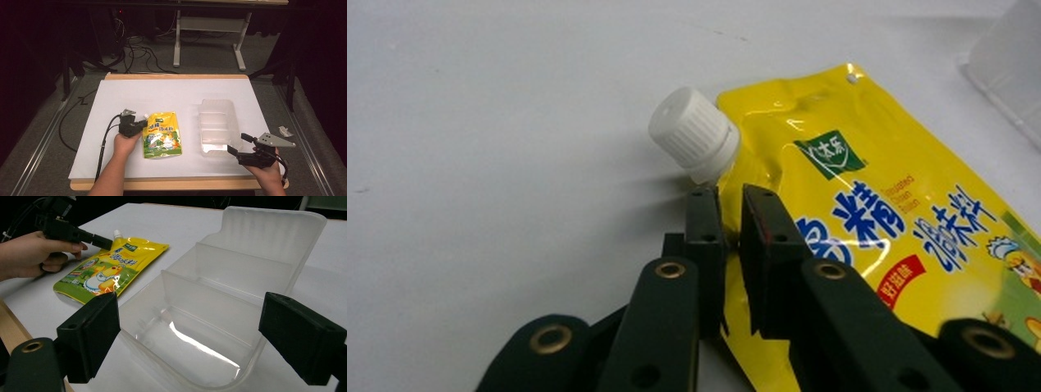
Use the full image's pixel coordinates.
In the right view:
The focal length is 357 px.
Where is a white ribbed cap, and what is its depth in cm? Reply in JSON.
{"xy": [691, 133], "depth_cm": 9.0}
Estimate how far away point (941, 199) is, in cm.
12.9
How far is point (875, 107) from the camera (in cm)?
16.9
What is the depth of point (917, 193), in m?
0.13
